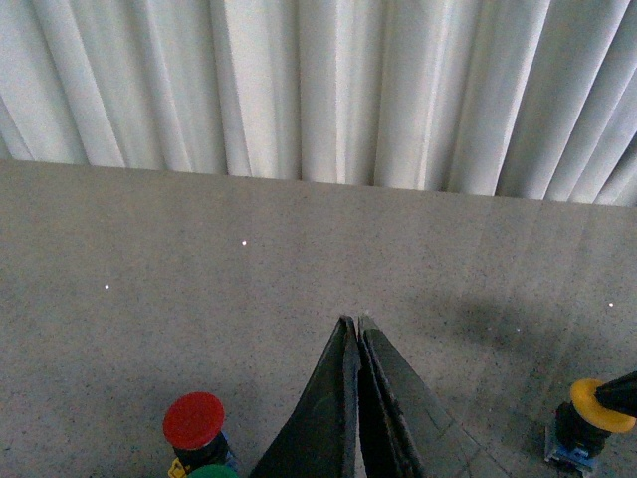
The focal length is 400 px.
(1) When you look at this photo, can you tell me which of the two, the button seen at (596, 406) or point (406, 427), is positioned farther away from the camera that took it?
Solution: The farther one is the button seen at (596, 406).
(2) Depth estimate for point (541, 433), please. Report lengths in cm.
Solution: That's 30.7 cm.
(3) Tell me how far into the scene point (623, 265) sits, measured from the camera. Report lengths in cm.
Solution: Depth: 51.0 cm.
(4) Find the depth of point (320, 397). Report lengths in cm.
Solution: 7.0 cm from the camera.
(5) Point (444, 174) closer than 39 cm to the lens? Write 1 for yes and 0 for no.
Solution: 0
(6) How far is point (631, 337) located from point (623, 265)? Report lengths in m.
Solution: It's about 0.149 m.
